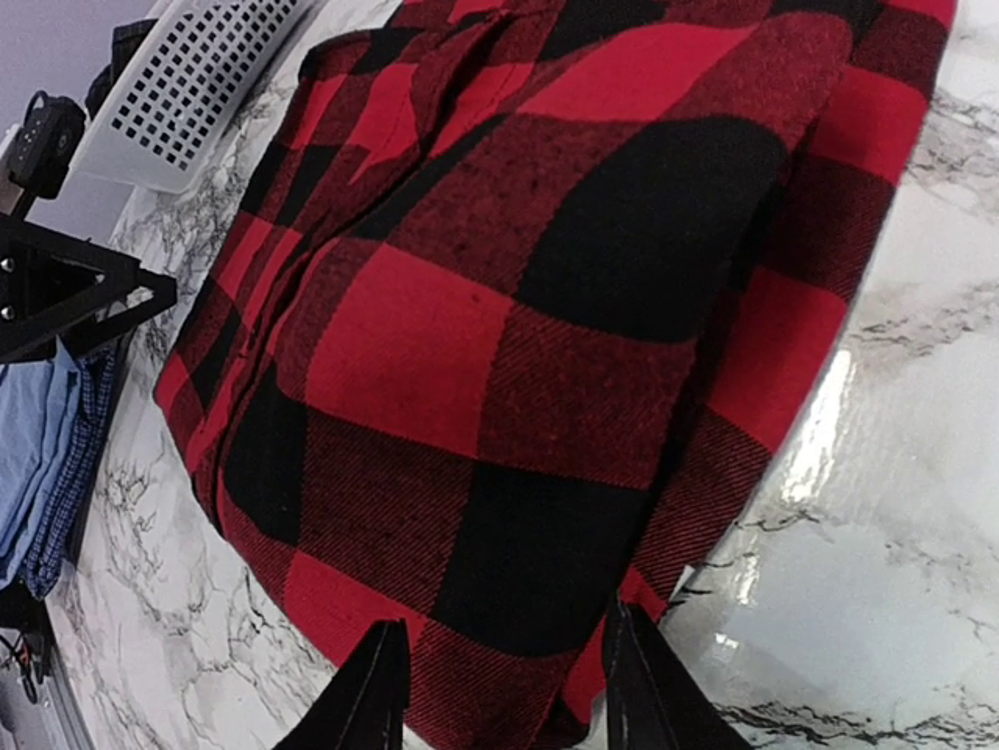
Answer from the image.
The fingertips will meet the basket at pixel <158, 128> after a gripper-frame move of 9 inches to the left, 4 inches up and 12 inches forward.
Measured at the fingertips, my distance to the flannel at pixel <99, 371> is 15 inches.
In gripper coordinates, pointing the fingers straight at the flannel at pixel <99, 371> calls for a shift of 11 inches to the left and 2 inches down.
